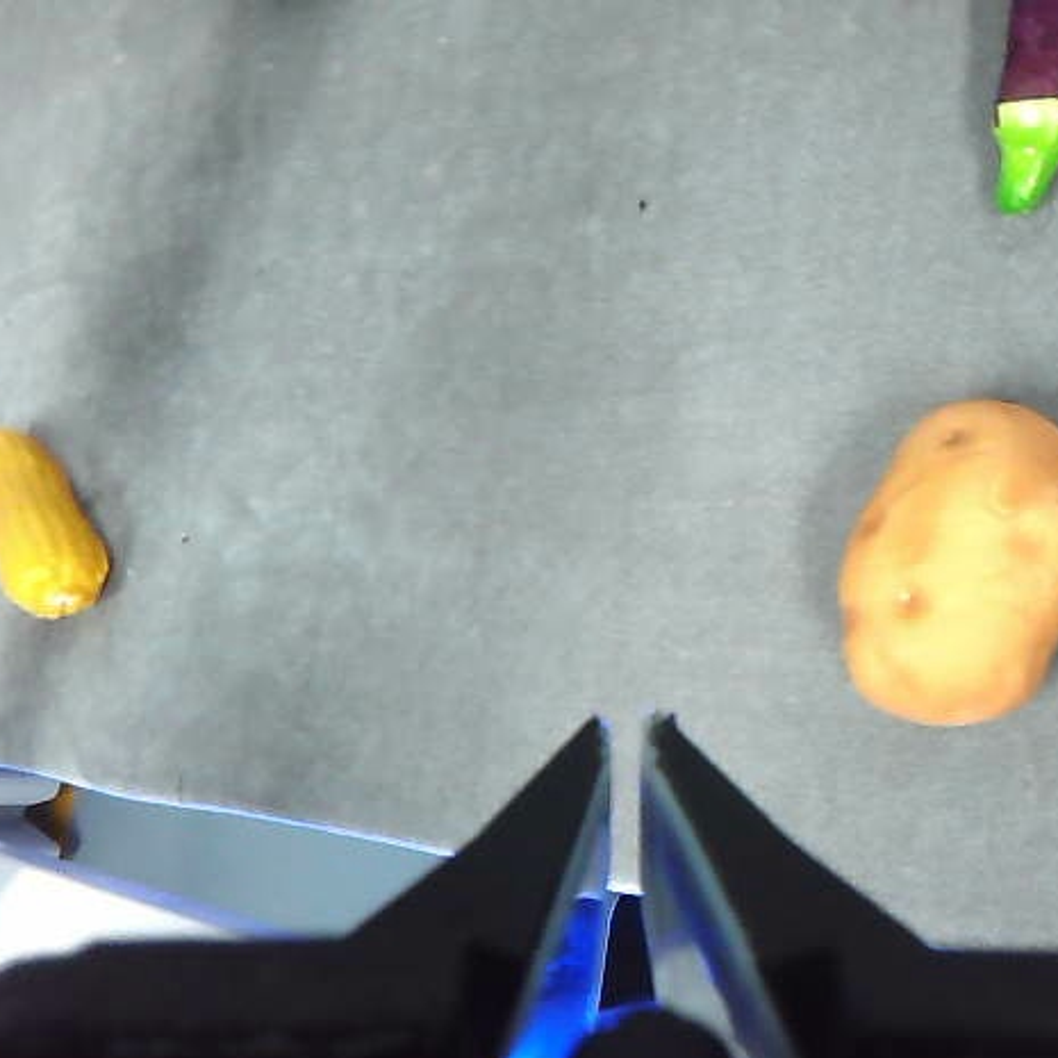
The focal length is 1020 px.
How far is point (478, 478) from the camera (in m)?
0.424
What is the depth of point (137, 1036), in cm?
5.2
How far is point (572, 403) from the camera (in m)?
0.407
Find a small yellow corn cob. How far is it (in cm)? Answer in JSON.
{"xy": [39, 524], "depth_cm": 51.1}
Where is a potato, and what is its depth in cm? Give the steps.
Location: (972, 563)
Edges: (891, 712), (1046, 418)
Apparent span = √((1046 - 891)² + (712 - 418)²) = 332 px
True span ≈ 9.1 cm
Distance from the camera = focal length · true span / apparent span = 1020 · 9.1 / 332 = 28.0 cm
